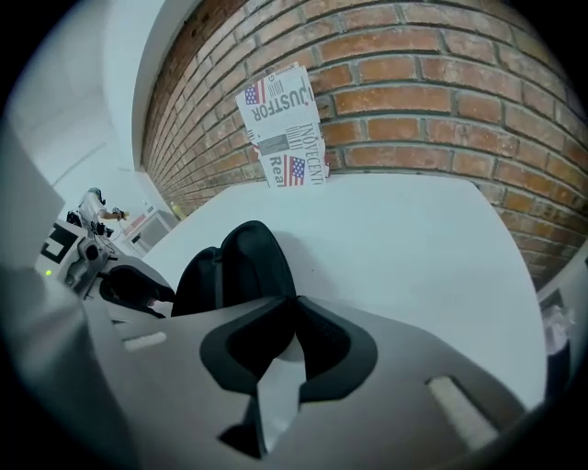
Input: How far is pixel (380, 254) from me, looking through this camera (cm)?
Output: It's 14 centimetres away.
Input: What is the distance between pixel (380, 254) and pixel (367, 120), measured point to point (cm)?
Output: I'd say 27 centimetres.
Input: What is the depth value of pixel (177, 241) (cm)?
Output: 32 centimetres, roughly.
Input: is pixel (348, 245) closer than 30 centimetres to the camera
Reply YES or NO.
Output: YES.
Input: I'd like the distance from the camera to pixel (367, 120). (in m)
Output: About 0.22 metres.
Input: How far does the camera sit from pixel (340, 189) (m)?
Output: Its depth is about 0.27 metres.
